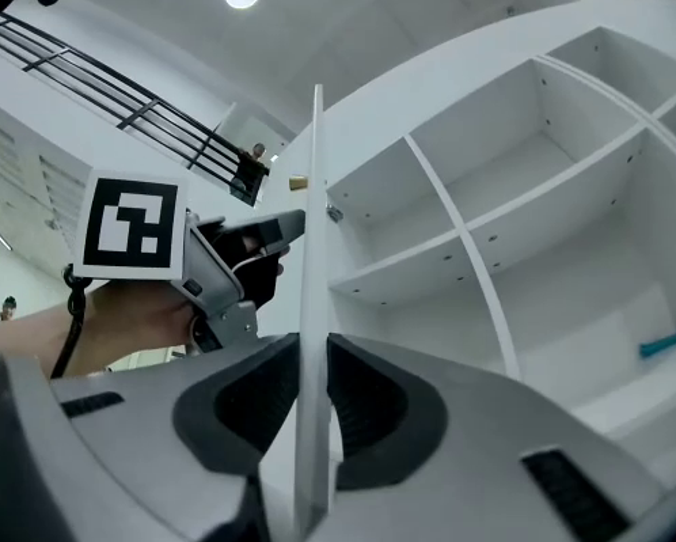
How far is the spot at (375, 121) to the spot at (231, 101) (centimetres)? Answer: 316.3 centimetres
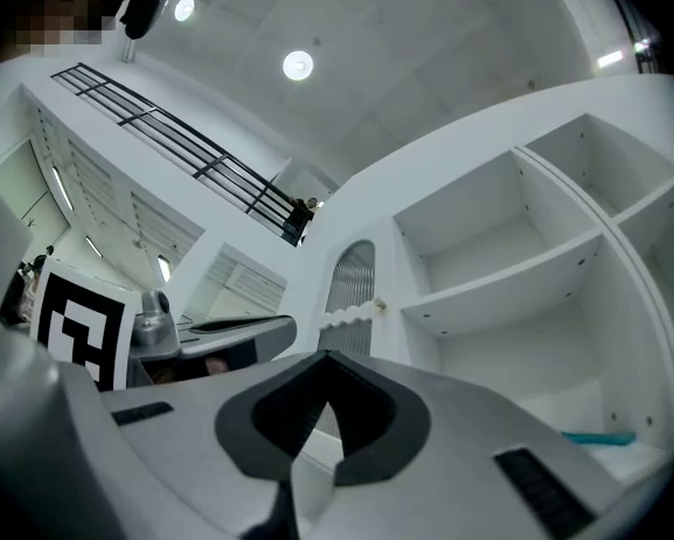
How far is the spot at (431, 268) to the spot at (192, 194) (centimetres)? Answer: 213.0 centimetres
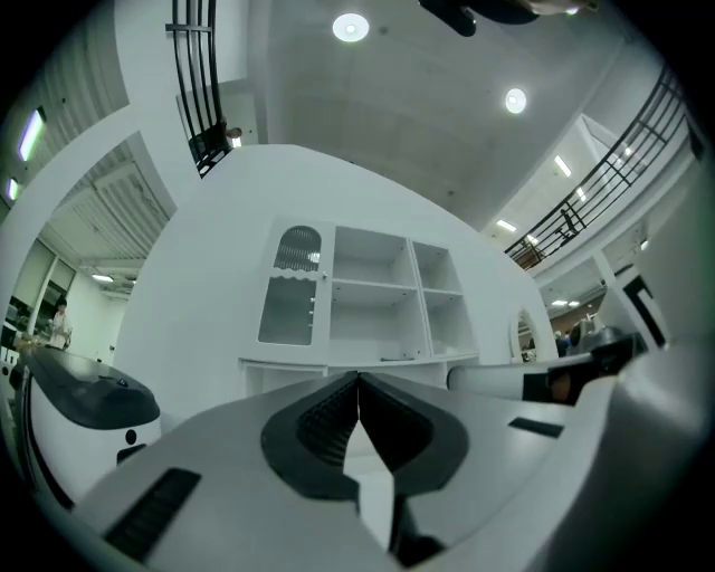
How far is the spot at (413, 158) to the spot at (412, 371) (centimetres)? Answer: 492.2 centimetres
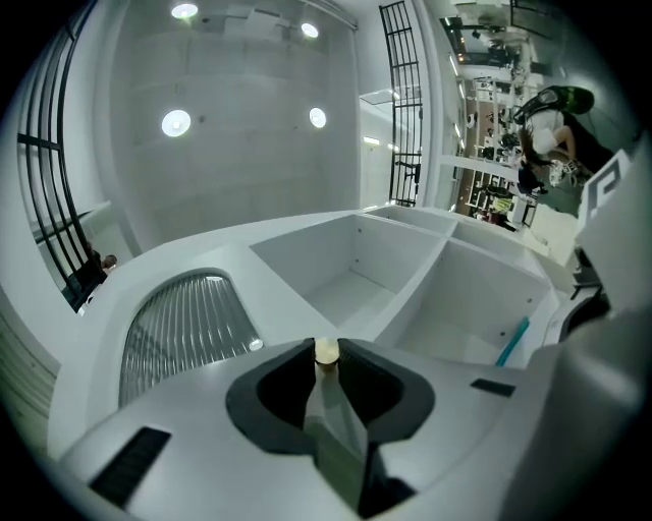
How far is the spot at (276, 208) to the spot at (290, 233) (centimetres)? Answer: 444.4 centimetres
